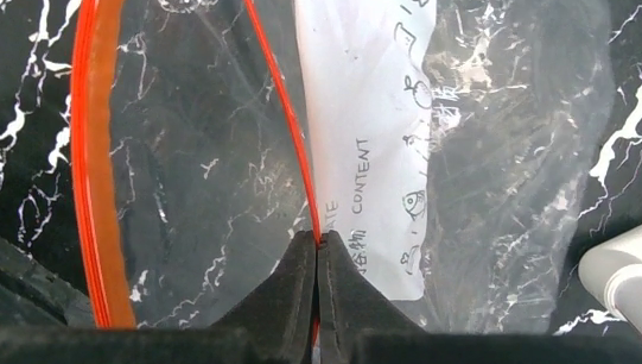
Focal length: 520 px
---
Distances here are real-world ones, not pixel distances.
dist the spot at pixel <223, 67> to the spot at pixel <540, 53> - 19 cm.
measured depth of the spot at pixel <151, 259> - 35 cm.
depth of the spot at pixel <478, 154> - 31 cm.
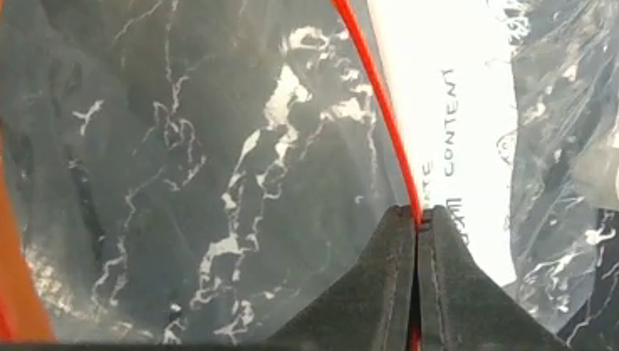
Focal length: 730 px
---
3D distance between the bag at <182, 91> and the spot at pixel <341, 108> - 7 cm.
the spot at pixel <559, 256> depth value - 38 cm.
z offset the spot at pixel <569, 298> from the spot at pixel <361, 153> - 6 cm.
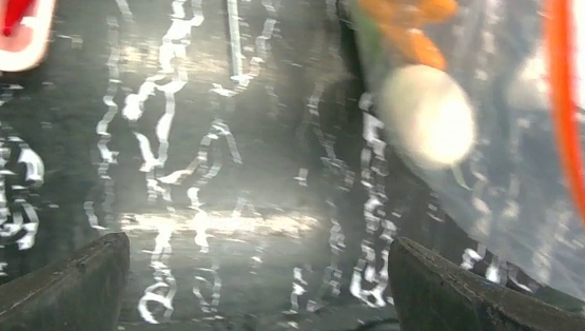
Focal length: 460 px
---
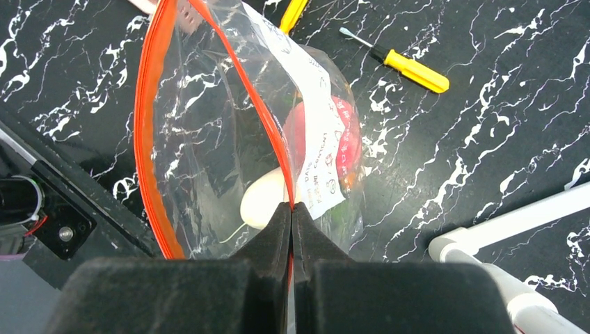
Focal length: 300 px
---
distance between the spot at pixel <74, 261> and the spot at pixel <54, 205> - 8 cm.
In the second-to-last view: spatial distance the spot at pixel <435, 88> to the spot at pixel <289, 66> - 13 cm.
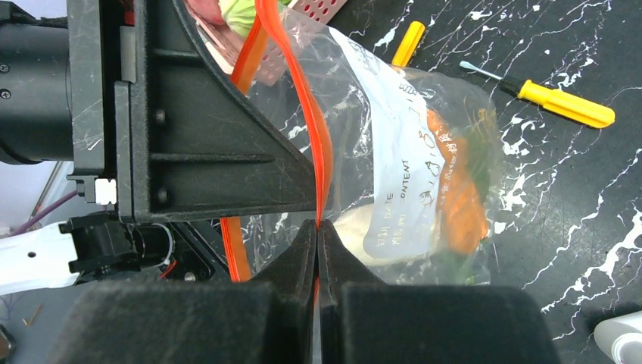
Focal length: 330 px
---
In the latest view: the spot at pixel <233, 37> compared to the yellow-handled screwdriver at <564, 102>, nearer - The yellow-handled screwdriver at <564, 102>.
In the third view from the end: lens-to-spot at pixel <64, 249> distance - 35 cm.
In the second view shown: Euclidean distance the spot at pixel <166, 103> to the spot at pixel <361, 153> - 9 cm.
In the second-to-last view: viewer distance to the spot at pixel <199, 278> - 3 cm.
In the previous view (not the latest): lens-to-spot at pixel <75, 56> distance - 42 cm.
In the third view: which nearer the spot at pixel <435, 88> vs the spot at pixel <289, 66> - The spot at pixel <435, 88>.
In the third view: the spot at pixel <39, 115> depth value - 33 cm.
